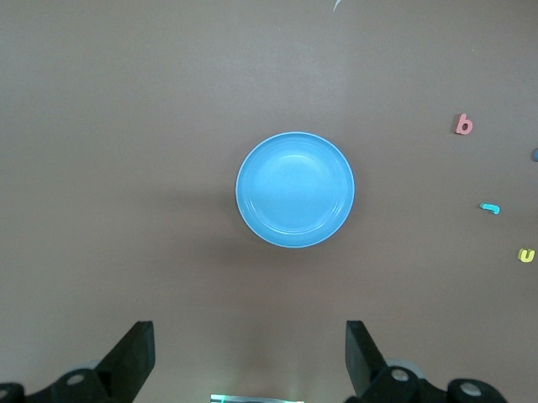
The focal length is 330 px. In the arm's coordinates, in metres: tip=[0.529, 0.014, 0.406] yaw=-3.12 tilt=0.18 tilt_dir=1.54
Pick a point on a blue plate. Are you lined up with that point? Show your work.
Blue plate: pixel (294, 186)
Where the gripper would land: (267, 179)
Gap right in the picture ≈ 0.047 m
Gap up in the picture ≈ -0.014 m
Picture right, in the arm's axes = (cos(yaw), sin(yaw)) = (cos(-3.12), sin(-3.12)) = (-1.000, -0.022)
Picture up, in the arm's axes = (-sin(yaw), cos(yaw)) = (0.022, -1.000)
Move = gap right × picture right + gap up × picture up = 0.047 × (-1.000, -0.022) + (-0.014) × (0.022, -1.000) = (-0.047, 0.013) m
Goal = tip + move = (0.529, 0.014) + (-0.047, 0.013) = (0.482, 0.027) m
Length of the move = √((-0.047)² + 0.013²) = 0.049 m
Lined up (within 0.02 m)? 0.049 ≥ 0.02, so no
